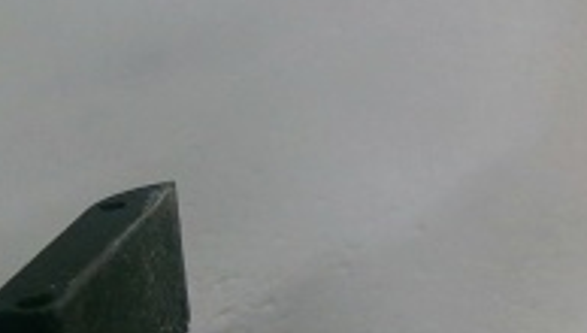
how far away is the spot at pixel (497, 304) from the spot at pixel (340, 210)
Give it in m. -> 0.040
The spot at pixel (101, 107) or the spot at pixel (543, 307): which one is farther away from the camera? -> spot at pixel (101, 107)
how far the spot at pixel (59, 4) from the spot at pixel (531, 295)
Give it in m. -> 0.130
